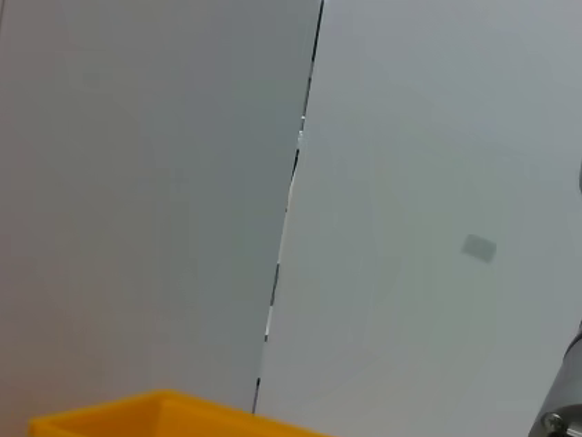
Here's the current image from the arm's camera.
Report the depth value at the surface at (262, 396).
About 86.2cm
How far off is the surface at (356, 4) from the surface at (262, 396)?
About 40.8cm
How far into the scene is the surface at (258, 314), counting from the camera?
About 83.8cm
